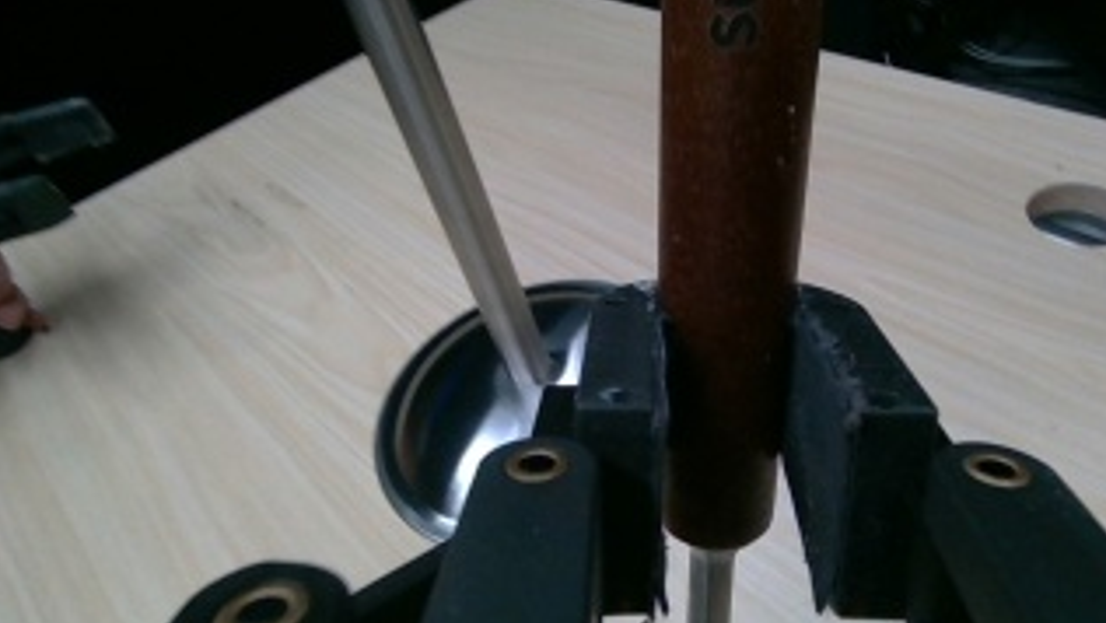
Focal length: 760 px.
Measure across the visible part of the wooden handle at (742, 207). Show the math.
Actual span ~ 1.6 cm
Endpoints: (660, 205), (800, 209)
Span in the image = sqrt((800 - 660)**2 + (209 - 205)**2) = 140 px
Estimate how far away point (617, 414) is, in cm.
7.3
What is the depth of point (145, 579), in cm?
30.4
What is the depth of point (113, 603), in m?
0.298
